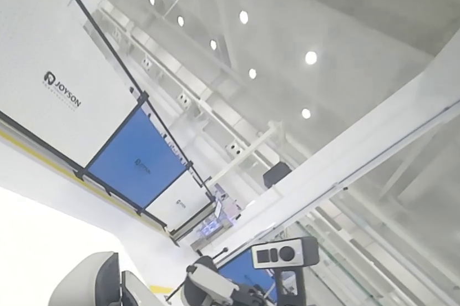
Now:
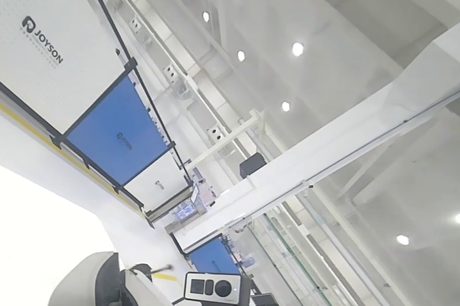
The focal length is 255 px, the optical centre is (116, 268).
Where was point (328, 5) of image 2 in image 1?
[335, 12]
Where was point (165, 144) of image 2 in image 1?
[183, 165]
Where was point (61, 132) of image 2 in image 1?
[83, 165]
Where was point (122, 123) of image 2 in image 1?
[140, 152]
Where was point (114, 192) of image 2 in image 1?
[136, 215]
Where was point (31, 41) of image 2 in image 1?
[52, 91]
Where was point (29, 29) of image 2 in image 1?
[50, 81]
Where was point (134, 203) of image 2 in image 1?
[157, 224]
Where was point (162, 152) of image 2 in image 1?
[180, 172]
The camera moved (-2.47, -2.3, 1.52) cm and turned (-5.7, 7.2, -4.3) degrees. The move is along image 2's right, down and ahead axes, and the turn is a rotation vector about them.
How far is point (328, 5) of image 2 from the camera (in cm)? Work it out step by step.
Same point in image 1: (335, 12)
Lens distortion: too large to triangulate
Estimated depth ≈ 240.4 cm
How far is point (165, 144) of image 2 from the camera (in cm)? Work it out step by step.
Same point in image 1: (183, 165)
Lens distortion: small
With the camera's turn undone = (183, 165) rotated by (5.7, -7.2, 4.3) degrees = (160, 142)
Disparity in x = 160 − 165 = -5 px, too small to triangulate
Estimated depth ≈ 256.1 cm
